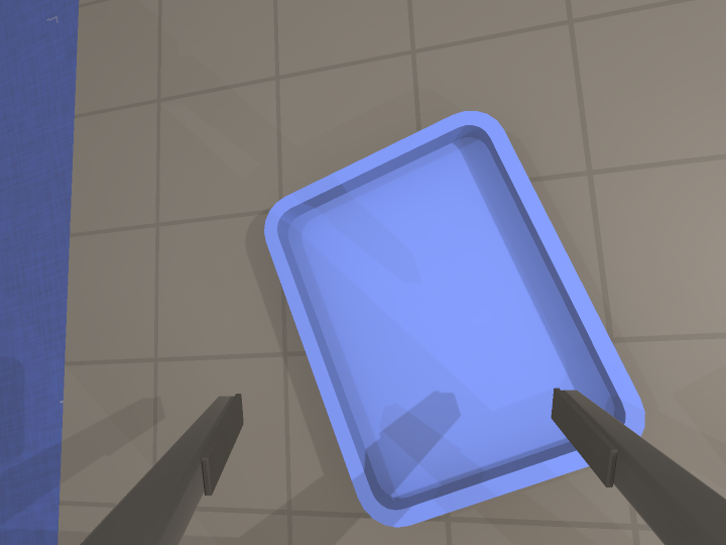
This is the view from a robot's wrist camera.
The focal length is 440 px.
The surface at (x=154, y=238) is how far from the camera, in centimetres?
About 18.4 centimetres
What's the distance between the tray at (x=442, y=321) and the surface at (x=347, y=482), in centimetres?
About 6.6 centimetres
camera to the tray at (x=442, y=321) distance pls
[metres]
About 0.150 metres
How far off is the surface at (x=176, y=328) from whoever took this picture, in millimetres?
About 177 millimetres
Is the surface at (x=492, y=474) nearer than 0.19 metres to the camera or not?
Yes
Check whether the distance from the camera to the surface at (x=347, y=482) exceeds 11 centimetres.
Yes
